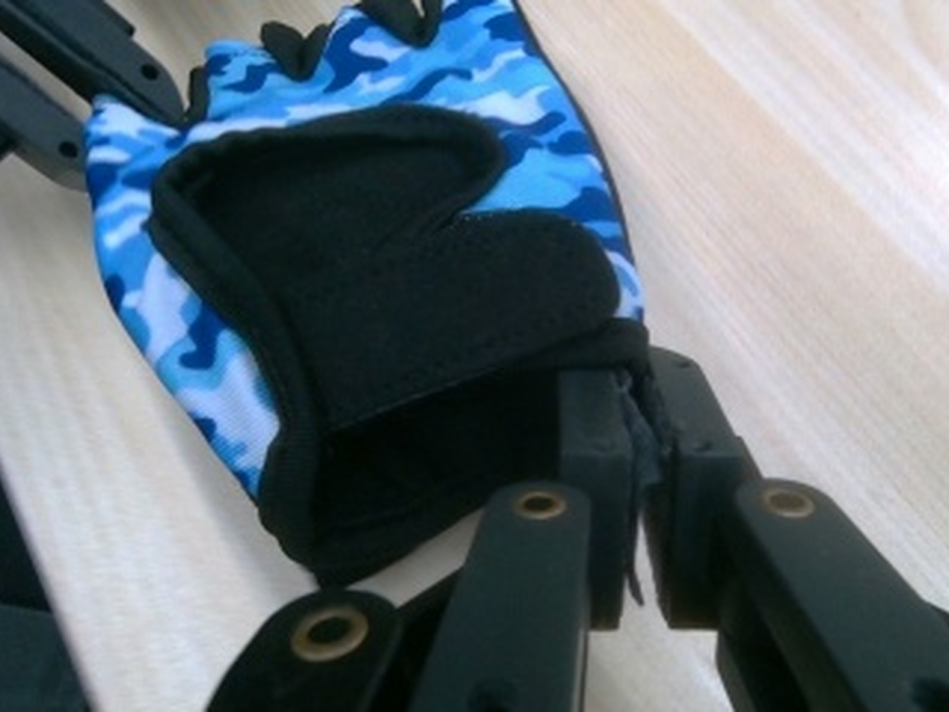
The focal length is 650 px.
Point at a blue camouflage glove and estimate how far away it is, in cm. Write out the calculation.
Location: (366, 256)
Endpoints: (161, 375), (594, 140)
Size in the image = √((594 − 161)² + (375 − 140)²) = 493 px
Real size ≈ 7.3 cm
Distance from the camera = focal length × real size ÷ size in the image = 650 × 7.3 ÷ 493 = 9.6 cm
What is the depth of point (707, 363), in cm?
14.5
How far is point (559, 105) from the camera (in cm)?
10.4
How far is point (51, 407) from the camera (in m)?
0.135
